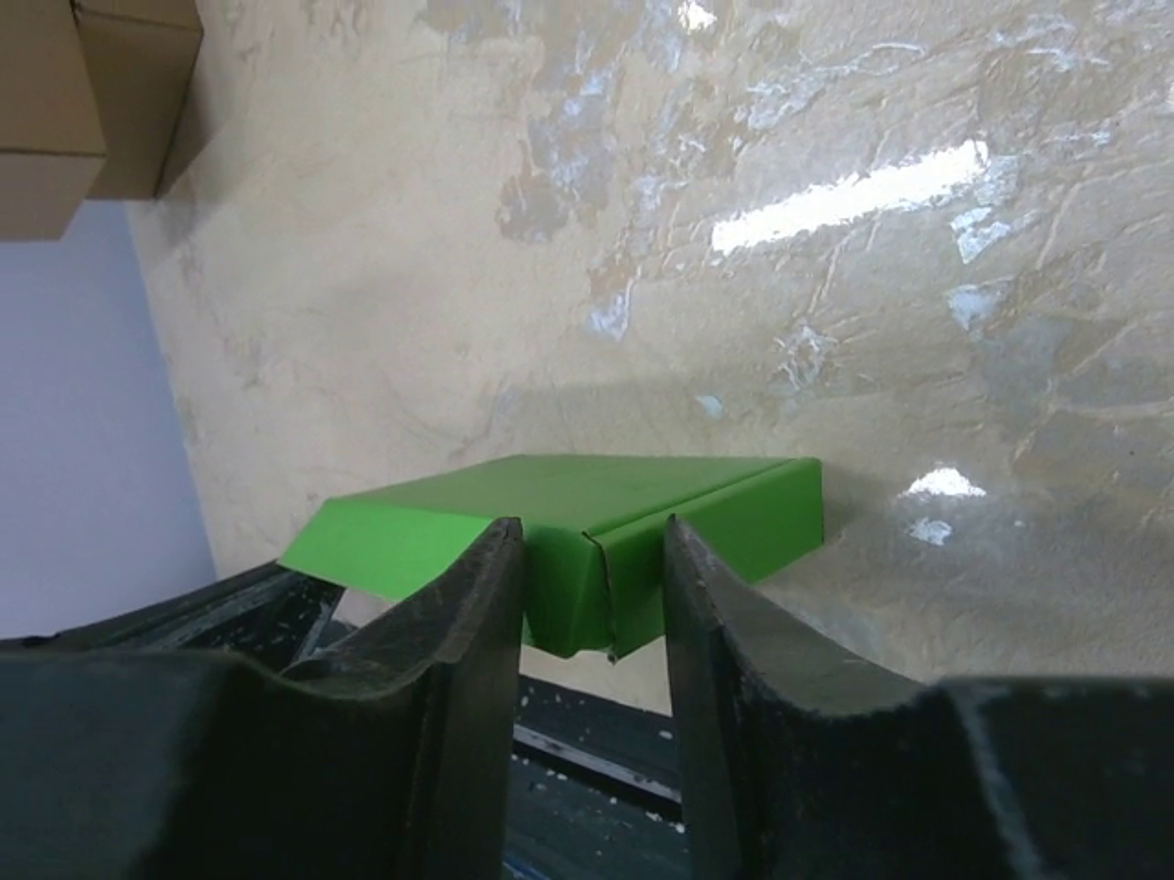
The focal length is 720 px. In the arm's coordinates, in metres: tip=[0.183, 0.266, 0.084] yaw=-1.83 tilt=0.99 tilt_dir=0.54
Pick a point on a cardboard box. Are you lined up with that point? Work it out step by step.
Cardboard box: at (50, 132)
Where the gripper would land if lowered vertically: (699, 502)
Offset right in the picture ~ -0.375 m
Offset up in the picture ~ 0.121 m
Picture right, in the arm's axes = (cos(yaw), sin(yaw)) = (cos(-1.83), sin(-1.83)) = (-0.256, -0.967)
Picture up, in the arm's axes = (-sin(yaw), cos(yaw)) = (0.967, -0.256)
Move = offset right * picture right + offset up * picture up = -0.375 * (-0.256, -0.967) + 0.121 * (0.967, -0.256) = (0.213, 0.332) m
Target = tip + move = (0.183, 0.266) + (0.213, 0.332) = (0.396, 0.598) m
Distance to move = sqrt(0.213**2 + 0.332**2) = 0.394 m
Lined up (within 0.02 m)? 0.394 >= 0.02, so no
